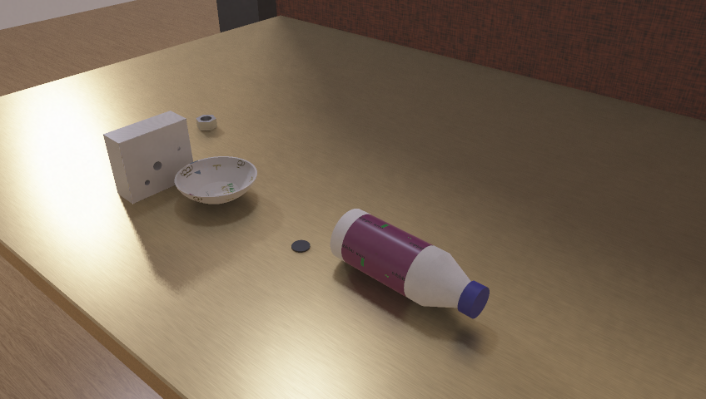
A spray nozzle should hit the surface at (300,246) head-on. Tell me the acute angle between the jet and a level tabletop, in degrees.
approx. 89°

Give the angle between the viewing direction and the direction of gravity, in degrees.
approx. 58°

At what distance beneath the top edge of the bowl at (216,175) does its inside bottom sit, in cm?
approx. 2 cm

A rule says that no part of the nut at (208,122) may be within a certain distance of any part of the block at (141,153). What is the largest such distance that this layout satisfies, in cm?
approx. 11 cm

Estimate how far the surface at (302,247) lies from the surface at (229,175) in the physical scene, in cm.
approx. 17 cm

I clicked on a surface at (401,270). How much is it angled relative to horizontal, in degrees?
approx. 62°

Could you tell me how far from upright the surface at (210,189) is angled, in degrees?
approx. 90°

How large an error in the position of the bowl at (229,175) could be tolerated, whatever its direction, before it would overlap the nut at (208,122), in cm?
approx. 14 cm

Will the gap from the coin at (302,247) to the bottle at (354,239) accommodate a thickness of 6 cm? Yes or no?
no

